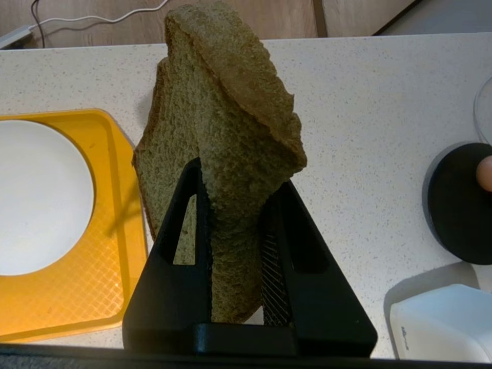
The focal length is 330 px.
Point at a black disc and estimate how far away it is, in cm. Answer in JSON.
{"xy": [466, 225], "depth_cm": 51.1}
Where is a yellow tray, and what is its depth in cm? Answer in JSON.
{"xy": [25, 302], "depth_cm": 43.6}
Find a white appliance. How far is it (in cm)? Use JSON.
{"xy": [451, 323], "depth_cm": 39.7}
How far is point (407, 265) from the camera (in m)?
0.50
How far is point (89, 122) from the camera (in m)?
0.46
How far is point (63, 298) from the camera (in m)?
0.44
